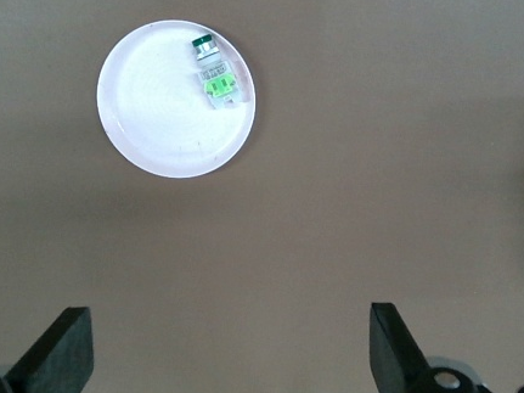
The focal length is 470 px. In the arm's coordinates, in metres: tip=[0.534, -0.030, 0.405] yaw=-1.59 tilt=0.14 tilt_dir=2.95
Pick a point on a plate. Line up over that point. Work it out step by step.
Plate: pixel (161, 122)
Spot straight below the gripper: (262, 112)
Error right in the picture ≈ -0.123 m
Error up in the picture ≈ -0.008 m
Picture right, in the arm's axes = (cos(yaw), sin(yaw)) = (cos(-1.59), sin(-1.59)) = (-0.019, -1.000)
Picture up, in the arm's axes = (-sin(yaw), cos(yaw)) = (1.000, -0.019)
Move = error right * picture right + error up * picture up = -0.123 * (-0.019, -1.000) + (-0.008) * (1.000, -0.019) = (-0.006, 0.123) m
New position = tip + move = (0.534, -0.030) + (-0.006, 0.123) = (0.528, 0.093) m
Length of the move = sqrt((-0.006)^2 + 0.123^2) = 0.123 m
Lined up to begin with (within 0.02 m)? 0.123 >= 0.02, so no
